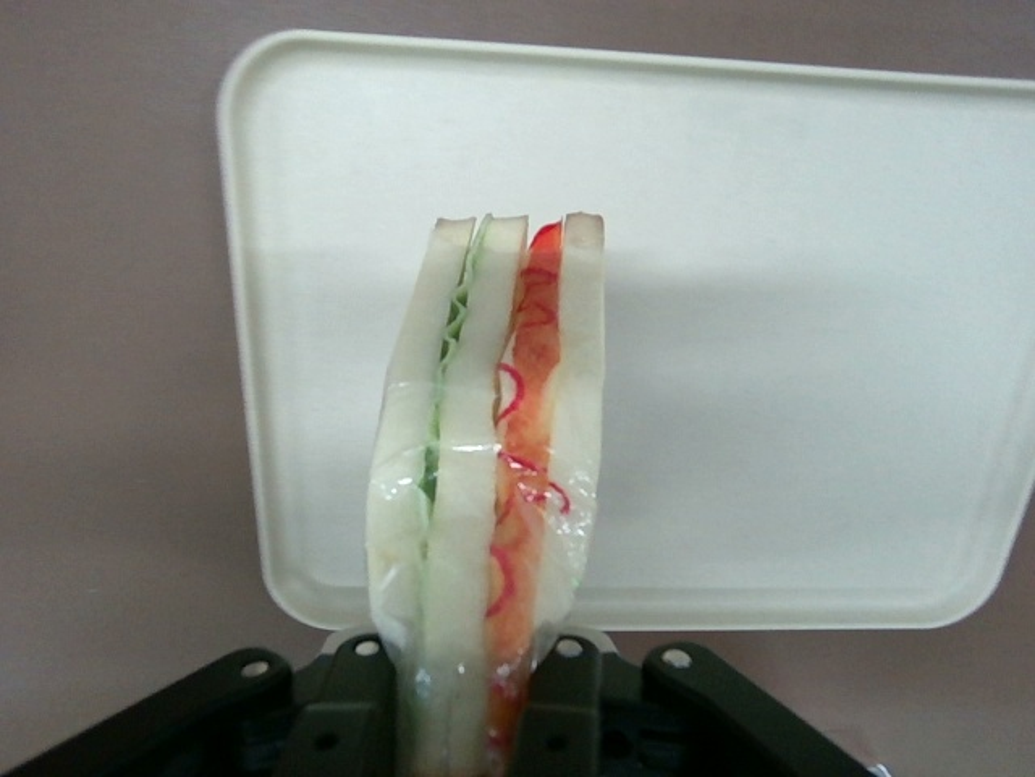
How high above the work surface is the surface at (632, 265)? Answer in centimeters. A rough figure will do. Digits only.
0

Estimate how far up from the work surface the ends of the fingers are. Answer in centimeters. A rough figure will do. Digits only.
14

